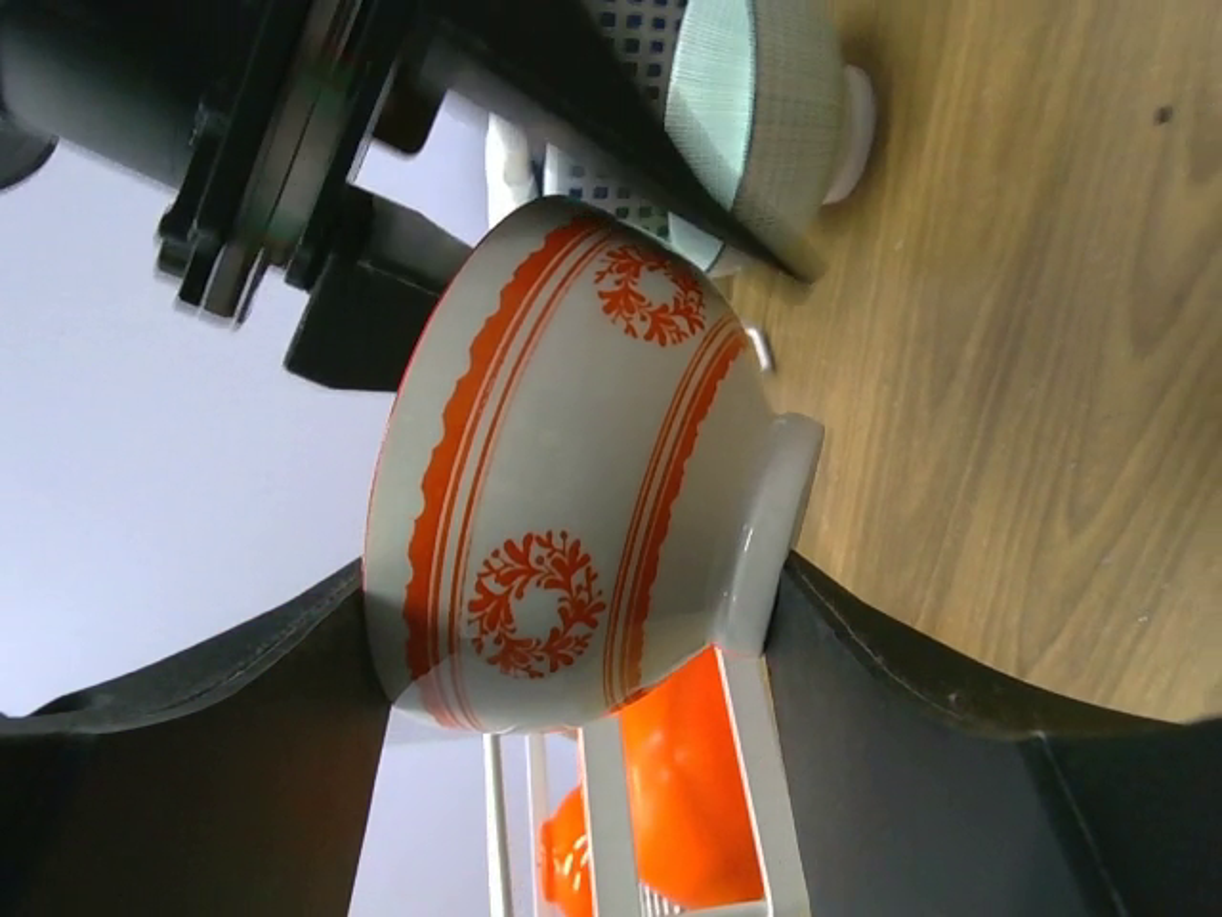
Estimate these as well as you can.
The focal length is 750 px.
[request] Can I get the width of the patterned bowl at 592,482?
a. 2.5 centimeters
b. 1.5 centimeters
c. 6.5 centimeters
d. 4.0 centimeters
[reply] c
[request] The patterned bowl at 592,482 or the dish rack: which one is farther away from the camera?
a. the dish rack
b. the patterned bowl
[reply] a
